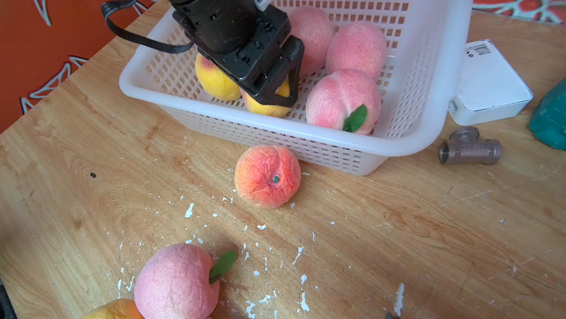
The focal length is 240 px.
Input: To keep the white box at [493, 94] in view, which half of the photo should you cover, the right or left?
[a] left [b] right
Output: a
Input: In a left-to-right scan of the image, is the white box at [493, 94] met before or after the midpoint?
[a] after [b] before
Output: a
